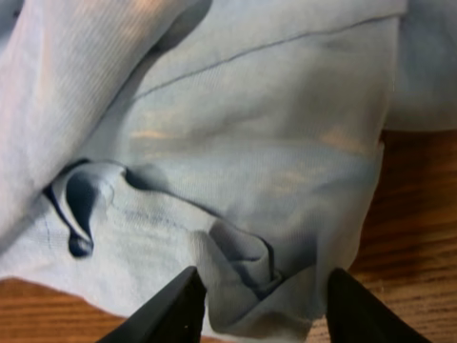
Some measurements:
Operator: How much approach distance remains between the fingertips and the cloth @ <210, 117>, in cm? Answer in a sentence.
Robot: Along where the gripper points, the separation between its tips and the cloth @ <210, 117> is 0.5 cm.
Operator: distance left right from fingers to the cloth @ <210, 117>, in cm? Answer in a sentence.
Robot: Measured sideways from the fingers, the position of the cloth @ <210, 117> is 1.3 cm to the left.
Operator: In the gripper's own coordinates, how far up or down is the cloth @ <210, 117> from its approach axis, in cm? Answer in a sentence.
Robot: In the gripper's own frame, the vertical correction needed to align with the cloth @ <210, 117> is 5.1 cm up.
